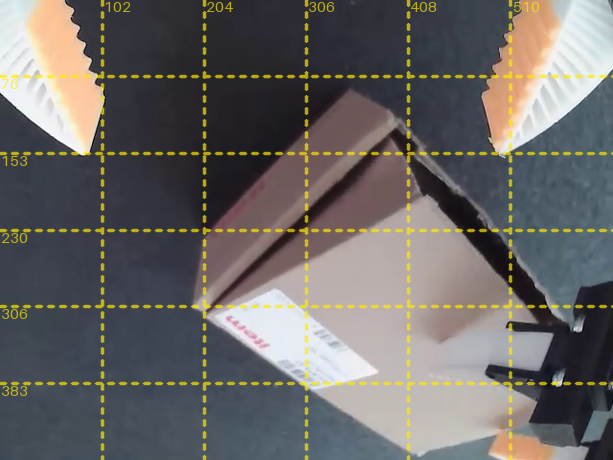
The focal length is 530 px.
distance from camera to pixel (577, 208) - 13.4 in.
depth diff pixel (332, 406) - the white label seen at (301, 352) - 5.6 in.
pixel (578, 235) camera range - 13.8 in.
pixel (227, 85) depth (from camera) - 11.4 in.
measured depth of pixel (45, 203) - 12.0 in.
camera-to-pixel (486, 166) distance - 12.7 in.
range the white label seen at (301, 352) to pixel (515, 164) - 7.5 in.
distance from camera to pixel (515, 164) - 12.7 in.
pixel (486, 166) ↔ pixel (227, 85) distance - 6.7 in.
